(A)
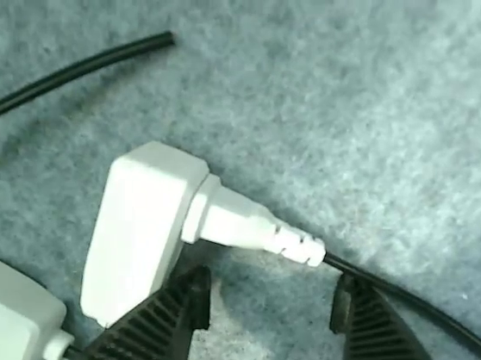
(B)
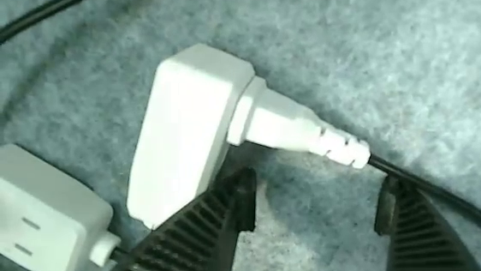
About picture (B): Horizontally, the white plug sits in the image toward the left.
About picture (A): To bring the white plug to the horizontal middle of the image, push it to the right.
